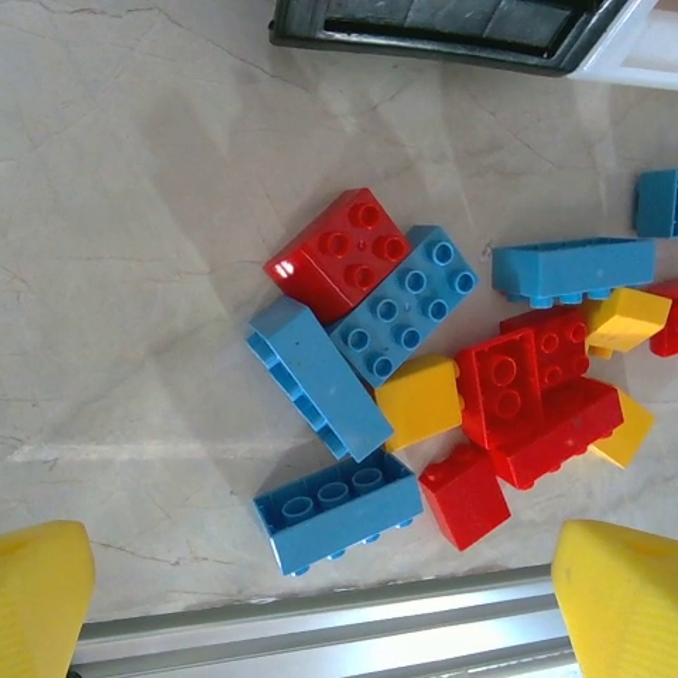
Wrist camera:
how far to the blue brick from the fingertips
In centimetres, please.
Answer: 12.8 cm
